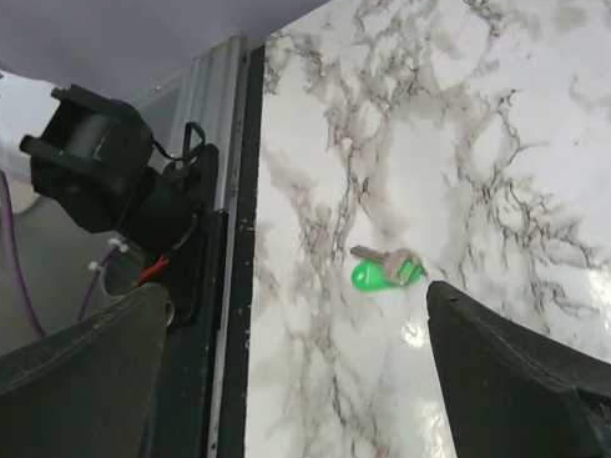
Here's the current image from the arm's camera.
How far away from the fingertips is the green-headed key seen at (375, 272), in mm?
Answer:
180 mm
